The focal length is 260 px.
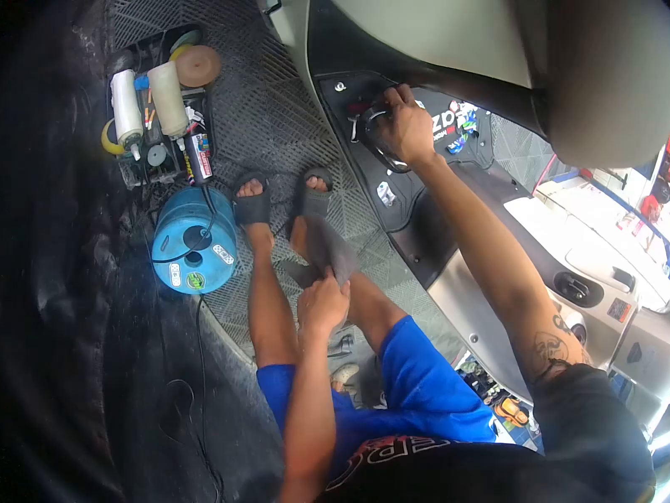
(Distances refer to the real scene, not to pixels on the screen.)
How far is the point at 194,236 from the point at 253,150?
0.977 feet

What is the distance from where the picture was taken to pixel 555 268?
1.231 feet

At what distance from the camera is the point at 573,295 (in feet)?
1.095

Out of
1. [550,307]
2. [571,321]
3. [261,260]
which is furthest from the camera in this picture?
[261,260]

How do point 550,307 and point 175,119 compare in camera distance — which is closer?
point 550,307

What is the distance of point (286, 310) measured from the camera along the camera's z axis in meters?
0.545

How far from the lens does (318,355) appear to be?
364 mm

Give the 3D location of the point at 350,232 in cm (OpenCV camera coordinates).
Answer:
(5.9, -7.2, 96.3)

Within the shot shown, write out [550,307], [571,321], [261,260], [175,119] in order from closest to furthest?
[550,307] < [571,321] < [175,119] < [261,260]

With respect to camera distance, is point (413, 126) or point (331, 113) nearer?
point (413, 126)

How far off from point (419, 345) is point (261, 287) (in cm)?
36.3

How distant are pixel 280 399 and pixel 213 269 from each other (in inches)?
14.95

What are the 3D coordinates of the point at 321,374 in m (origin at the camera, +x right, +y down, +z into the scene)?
(-0.023, 0.183, 0.356)

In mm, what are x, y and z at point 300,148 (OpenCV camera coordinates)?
(-106, -301, 713)

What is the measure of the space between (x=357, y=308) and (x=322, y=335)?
185 millimetres

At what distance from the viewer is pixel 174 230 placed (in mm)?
512

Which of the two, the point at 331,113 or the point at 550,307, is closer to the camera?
the point at 550,307

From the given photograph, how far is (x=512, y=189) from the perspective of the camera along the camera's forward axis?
0.558m

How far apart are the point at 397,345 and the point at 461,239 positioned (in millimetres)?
224

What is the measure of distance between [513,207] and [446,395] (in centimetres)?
43.9

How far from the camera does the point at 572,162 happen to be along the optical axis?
0.183 m

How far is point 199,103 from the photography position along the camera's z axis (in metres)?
0.447

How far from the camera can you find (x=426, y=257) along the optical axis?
58.6cm
